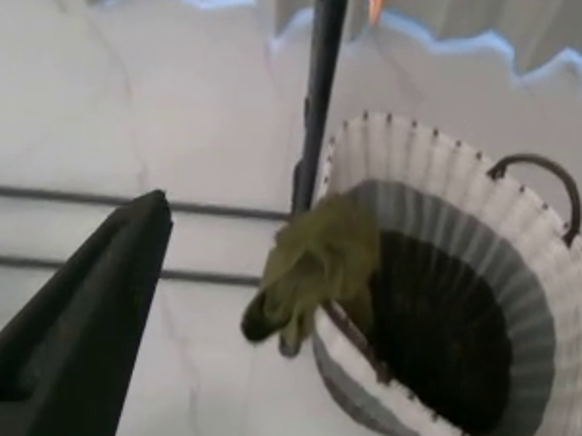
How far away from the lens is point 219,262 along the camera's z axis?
1244 mm

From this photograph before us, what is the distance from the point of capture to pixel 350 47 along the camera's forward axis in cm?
146.1

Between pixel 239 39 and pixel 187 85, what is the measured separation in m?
0.171

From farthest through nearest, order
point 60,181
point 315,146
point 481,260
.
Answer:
point 60,181 → point 481,260 → point 315,146

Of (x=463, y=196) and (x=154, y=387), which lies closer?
(x=463, y=196)

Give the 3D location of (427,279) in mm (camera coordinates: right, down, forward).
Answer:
(249, 111, 1108)

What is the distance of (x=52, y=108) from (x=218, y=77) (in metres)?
0.352

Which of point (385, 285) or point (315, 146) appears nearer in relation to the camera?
point (315, 146)

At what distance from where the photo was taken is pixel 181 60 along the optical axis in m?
1.433

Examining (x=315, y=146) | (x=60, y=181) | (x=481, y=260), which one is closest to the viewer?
(x=315, y=146)

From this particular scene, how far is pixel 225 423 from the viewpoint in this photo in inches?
44.13

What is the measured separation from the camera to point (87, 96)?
1.387 meters

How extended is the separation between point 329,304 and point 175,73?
874mm

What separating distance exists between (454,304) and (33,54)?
1049mm

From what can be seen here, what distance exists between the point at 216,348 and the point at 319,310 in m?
0.490

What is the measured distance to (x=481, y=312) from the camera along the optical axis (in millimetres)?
1061

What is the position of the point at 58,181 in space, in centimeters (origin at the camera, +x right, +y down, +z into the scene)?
(-46.3, -7.3, 130.5)

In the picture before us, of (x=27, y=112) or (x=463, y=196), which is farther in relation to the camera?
(x=27, y=112)

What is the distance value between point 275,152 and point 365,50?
1.145ft

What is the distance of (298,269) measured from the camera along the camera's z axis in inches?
28.71

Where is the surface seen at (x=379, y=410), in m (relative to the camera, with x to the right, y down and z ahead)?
(0.128, 0.275, 0.877)

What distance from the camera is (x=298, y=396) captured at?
114.2 centimetres

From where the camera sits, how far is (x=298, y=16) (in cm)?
145.2
